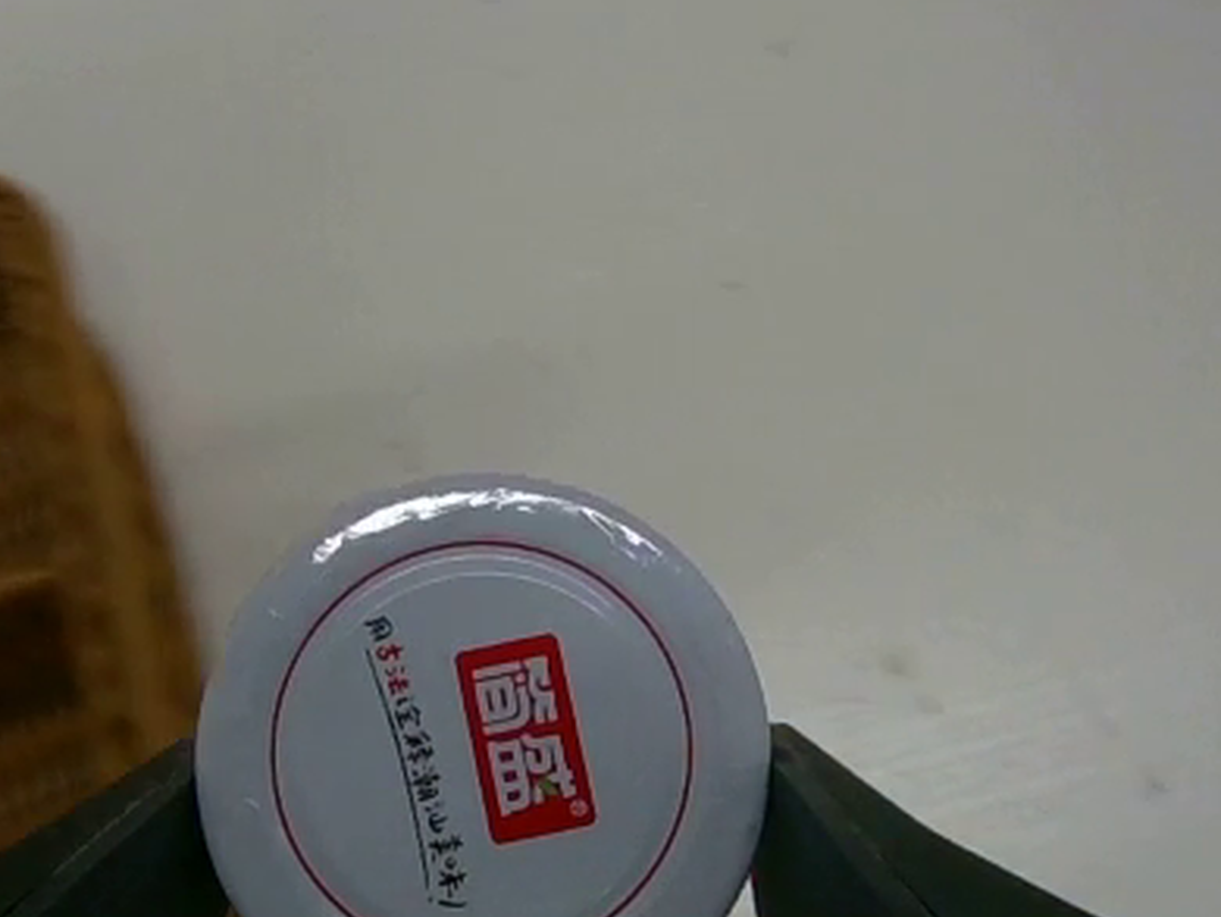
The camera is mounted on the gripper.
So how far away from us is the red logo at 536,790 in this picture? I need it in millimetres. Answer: 126 millimetres
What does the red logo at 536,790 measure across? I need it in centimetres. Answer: 1.1 centimetres
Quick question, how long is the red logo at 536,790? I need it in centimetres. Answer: 2.0 centimetres
